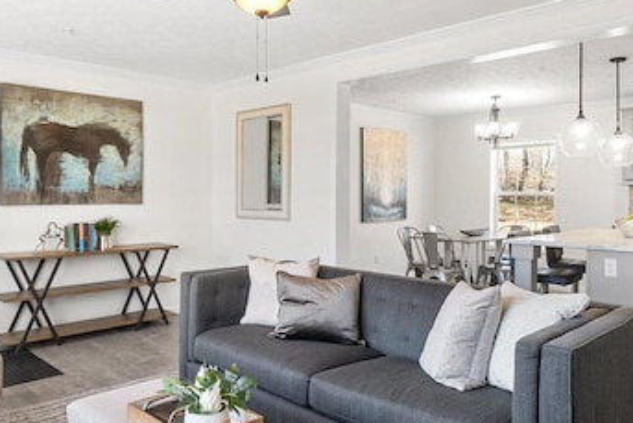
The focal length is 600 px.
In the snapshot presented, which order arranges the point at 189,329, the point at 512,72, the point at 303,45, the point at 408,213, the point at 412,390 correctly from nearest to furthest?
the point at 412,390 < the point at 189,329 < the point at 303,45 < the point at 512,72 < the point at 408,213

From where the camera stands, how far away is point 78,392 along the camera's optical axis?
376 cm

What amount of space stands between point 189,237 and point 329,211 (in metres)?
1.83

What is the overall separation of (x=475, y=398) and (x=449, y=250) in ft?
15.2

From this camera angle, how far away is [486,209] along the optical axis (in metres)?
8.75

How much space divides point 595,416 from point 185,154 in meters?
5.16

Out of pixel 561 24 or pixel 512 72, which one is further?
pixel 512 72

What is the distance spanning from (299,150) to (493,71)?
209cm

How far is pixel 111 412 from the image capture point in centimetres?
223

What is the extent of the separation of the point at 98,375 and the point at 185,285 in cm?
124

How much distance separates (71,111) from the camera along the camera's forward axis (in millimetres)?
5442

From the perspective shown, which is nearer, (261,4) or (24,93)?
(261,4)

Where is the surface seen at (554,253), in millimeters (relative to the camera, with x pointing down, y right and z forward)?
(405, 2188, 5650)

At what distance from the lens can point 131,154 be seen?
5898 millimetres

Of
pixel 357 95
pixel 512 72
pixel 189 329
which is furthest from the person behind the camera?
pixel 357 95

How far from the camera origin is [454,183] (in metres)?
9.09

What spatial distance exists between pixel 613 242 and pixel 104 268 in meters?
4.36

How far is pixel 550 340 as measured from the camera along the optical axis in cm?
194

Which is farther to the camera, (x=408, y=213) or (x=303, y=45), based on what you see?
(x=408, y=213)

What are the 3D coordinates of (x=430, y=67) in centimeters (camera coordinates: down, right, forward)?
(-110, 88, 480)

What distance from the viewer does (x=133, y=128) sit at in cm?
592

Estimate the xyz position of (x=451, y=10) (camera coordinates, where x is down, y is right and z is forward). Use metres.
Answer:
(-1.31, 0.88, 4.12)

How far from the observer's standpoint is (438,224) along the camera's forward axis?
9297 millimetres
